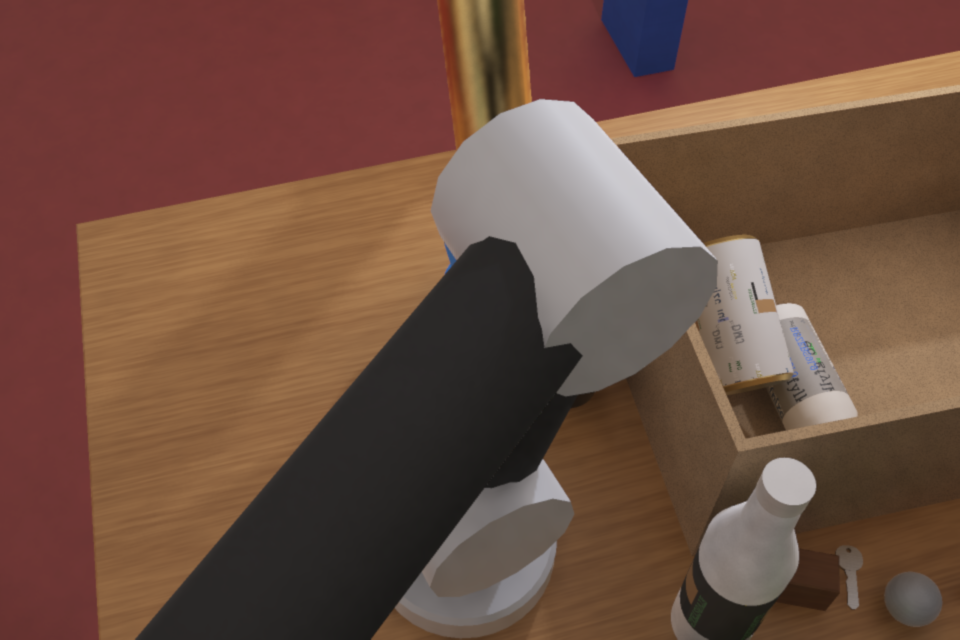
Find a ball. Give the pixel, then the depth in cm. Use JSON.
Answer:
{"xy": [913, 599], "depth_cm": 71.7}

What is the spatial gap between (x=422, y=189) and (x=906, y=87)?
1.858ft

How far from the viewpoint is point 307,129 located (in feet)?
6.92

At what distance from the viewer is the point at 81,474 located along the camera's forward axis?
1.62 meters

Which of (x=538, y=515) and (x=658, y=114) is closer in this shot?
(x=538, y=515)

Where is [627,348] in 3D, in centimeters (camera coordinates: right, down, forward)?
(7.8, 1.5, 51.9)

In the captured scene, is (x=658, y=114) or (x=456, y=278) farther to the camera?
(x=658, y=114)

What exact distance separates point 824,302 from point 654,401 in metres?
0.23

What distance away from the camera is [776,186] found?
89.8cm

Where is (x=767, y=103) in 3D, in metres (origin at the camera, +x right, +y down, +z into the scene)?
(0.321, -0.242, 1.093)

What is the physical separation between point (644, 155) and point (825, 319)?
244mm

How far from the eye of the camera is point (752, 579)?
610mm

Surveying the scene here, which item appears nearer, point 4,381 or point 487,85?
point 487,85

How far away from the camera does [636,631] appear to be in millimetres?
739

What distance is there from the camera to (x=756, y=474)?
0.67 m

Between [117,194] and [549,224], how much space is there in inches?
67.42

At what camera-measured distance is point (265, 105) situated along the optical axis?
2.15m

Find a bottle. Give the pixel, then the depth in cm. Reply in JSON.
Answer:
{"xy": [745, 558], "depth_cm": 60.4}

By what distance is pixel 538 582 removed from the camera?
727mm
